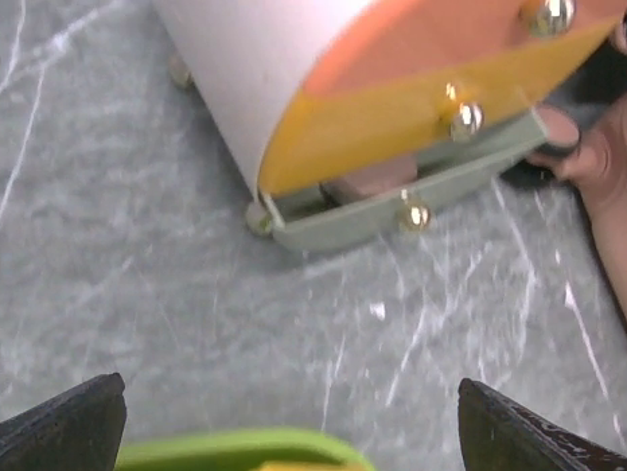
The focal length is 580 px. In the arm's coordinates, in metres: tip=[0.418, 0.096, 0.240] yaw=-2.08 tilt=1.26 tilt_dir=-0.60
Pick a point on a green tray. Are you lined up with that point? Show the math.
Green tray: at (164, 468)
Where the gripper would land if lowered straight down: (214, 458)
Error right in the picture ≈ -0.022 m
Error up in the picture ≈ -0.005 m
Picture right, in the arm's axes = (cos(yaw), sin(yaw)) = (cos(-2.08), sin(-2.08)) = (-0.487, -0.873)
Picture up, in the arm's axes = (-sin(yaw), cos(yaw)) = (0.873, -0.487)
Move = error right * picture right + error up * picture up = -0.022 * (-0.487, -0.873) + (-0.005) * (0.873, -0.487) = (0.006, 0.022) m
Target = tip + move = (0.418, 0.096) + (0.006, 0.022) = (0.424, 0.118) m
Length of the move = sqrt(0.006^2 + 0.022^2) = 0.023 m
Lined up (within 0.02 m)? 0.023 >= 0.02, so no
